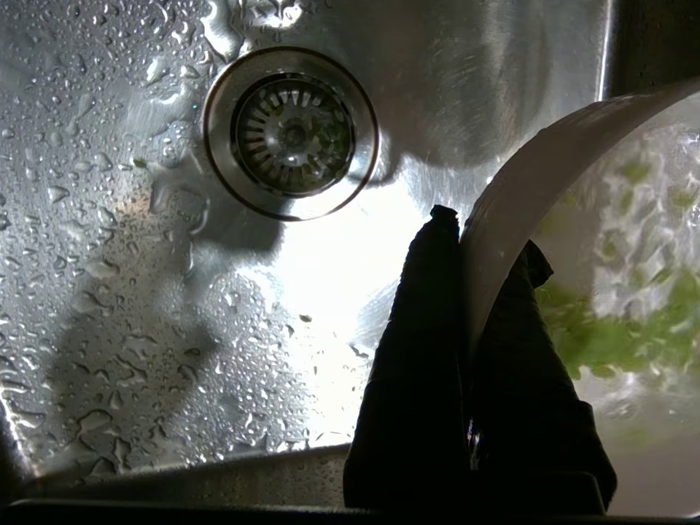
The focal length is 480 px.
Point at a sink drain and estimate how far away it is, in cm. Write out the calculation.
Location: (291, 128)
Edge pixels: (271, 49), (309, 218)
Apparent size = √((309 - 271)² + (218 - 49)²) = 173 px
Actual size ≈ 11.8 cm
Depth = focal length · actual size / apparent size = 480 · 11.8 / 173 = 32.7 cm
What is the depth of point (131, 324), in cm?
35.7
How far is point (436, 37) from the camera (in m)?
0.334
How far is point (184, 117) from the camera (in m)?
0.315
